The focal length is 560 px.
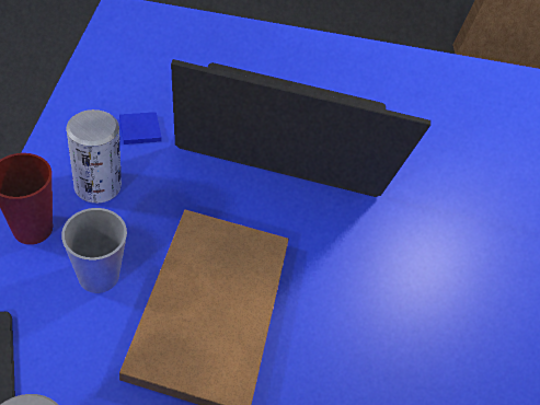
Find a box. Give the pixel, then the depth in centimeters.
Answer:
[208, 315], 67.1 centimeters

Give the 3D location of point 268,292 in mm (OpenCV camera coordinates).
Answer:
(-2, 112, 706)

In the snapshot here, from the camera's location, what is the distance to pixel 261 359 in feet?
2.131

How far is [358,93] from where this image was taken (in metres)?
1.026

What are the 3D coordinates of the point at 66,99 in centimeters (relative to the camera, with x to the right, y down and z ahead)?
(-33.2, -16.9, 88.9)

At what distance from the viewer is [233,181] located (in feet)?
2.760

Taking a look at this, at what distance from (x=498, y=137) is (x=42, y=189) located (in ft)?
2.517

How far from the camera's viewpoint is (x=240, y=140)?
2.639ft

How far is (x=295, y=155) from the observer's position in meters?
0.811

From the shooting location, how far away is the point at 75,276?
2.278 ft

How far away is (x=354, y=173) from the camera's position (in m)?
0.820

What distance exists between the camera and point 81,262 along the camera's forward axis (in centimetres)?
61.6

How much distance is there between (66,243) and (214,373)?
220 mm

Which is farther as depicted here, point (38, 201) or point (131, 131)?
point (131, 131)

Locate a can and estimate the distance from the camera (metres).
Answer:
(94, 155), 0.693 metres

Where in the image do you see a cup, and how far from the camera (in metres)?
(20,182), 0.691 metres

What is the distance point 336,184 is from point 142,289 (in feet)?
1.094

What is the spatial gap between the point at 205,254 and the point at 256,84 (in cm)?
22.5

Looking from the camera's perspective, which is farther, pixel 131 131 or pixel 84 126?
pixel 131 131
